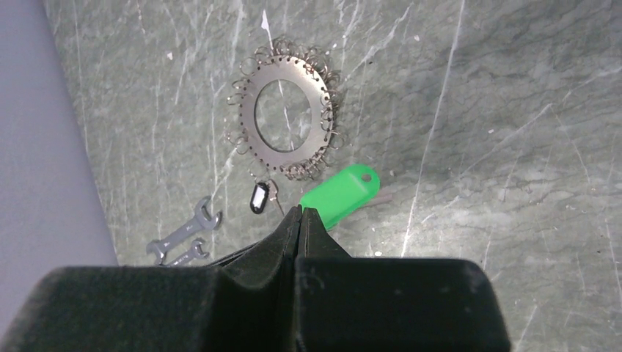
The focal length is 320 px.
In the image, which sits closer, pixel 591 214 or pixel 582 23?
pixel 582 23

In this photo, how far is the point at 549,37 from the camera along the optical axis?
0.245 metres

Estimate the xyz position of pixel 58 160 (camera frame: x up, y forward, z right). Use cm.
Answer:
(2.8, 62.2, -51.1)

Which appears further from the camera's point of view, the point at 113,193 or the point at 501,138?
the point at 113,193

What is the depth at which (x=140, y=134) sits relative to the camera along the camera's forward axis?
53.5 centimetres

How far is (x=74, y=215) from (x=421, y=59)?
27.61 inches

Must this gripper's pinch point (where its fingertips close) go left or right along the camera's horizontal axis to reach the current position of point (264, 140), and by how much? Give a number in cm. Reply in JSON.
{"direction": "left", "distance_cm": 6.1}

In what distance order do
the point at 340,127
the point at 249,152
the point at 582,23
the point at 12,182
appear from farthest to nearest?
the point at 12,182
the point at 249,152
the point at 340,127
the point at 582,23

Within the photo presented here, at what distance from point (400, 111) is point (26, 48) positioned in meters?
0.720

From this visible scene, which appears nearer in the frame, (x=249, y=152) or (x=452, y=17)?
(x=452, y=17)

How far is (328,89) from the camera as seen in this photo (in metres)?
0.346

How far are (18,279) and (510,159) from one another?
77.0cm

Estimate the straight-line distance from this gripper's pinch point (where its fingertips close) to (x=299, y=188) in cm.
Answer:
24.4

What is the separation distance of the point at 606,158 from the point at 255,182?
35.8 centimetres

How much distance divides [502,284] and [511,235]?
0.169 ft

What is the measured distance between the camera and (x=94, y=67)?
1.842 feet

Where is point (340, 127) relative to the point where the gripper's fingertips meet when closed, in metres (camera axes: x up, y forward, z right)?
(0.070, 0.200, 0.032)

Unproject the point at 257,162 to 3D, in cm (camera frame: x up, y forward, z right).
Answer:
(1.6, 41.9, -7.8)

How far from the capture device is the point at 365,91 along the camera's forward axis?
0.327 metres

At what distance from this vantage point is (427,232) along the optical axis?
1.064 feet

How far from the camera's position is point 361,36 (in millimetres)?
317

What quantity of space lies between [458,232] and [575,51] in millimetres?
175

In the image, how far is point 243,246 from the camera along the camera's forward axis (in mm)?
464

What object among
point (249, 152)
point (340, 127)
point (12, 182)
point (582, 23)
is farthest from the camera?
point (12, 182)

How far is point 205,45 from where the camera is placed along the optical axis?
0.422 meters

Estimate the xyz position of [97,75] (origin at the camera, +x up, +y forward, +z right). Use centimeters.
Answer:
(17.7, 56.2, -39.1)

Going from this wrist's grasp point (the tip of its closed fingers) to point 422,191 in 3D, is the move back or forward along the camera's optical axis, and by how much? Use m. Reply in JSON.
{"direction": "forward", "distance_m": 0.170}
